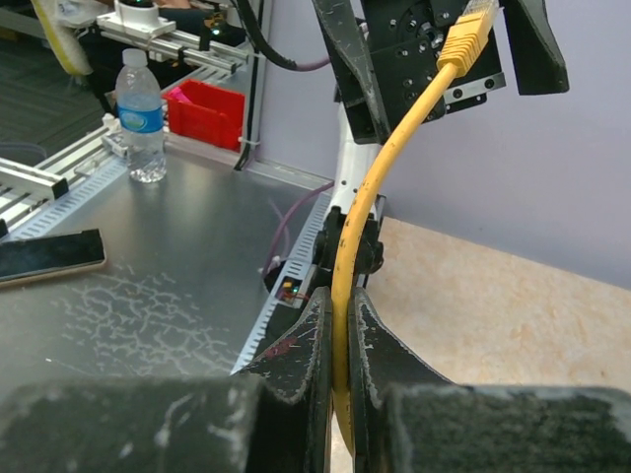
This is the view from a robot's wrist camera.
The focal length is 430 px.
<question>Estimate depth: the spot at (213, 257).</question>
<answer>67.5 centimeters</answer>
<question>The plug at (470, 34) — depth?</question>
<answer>15.0 centimeters</answer>
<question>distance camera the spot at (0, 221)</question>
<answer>62.7 centimeters</answer>
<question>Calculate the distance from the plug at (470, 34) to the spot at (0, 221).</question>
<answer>68.6 centimeters</answer>
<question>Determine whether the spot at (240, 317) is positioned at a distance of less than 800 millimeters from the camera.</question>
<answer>yep</answer>
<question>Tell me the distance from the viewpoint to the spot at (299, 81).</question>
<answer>78.8 centimeters</answer>
